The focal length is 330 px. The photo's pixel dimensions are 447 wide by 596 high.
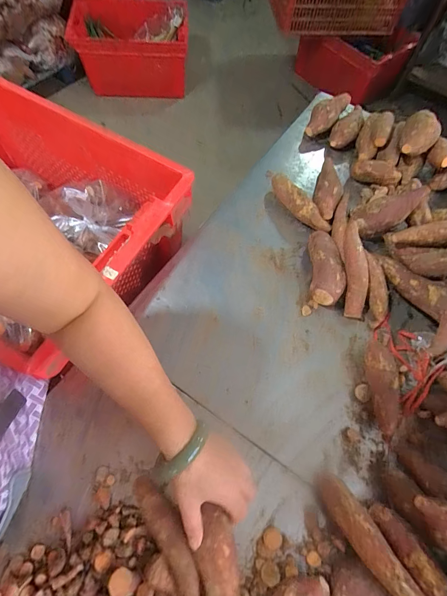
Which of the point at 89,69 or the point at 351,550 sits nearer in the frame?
the point at 351,550

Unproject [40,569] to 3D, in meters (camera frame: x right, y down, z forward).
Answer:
(-0.221, 0.328, 0.396)

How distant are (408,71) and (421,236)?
7.194 ft

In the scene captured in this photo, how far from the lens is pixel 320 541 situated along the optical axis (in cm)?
43.5

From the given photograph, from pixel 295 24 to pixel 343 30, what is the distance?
29.0 centimetres

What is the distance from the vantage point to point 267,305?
1.874ft

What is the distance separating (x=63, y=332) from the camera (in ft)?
1.173

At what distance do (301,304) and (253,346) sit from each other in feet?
0.380

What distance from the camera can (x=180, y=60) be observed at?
5.529 ft

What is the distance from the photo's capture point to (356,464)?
18.86 inches

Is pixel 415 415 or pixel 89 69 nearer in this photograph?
pixel 415 415

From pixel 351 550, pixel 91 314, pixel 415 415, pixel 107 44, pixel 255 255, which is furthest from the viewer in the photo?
pixel 107 44

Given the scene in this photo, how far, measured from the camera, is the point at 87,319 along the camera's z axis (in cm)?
35.3

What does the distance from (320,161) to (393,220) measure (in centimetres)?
21.7

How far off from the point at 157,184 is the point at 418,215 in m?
0.492

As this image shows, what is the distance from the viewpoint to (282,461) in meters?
0.479

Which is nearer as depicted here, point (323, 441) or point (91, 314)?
point (91, 314)

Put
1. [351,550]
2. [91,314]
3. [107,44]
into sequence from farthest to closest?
[107,44], [351,550], [91,314]

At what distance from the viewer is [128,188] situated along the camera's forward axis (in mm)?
694

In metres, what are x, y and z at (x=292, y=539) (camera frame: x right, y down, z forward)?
(0.090, 0.318, 0.431)

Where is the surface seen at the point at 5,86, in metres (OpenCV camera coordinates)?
(-0.411, -0.399, 0.618)

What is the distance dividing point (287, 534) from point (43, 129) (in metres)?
0.824

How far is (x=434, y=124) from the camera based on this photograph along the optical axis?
0.638 meters
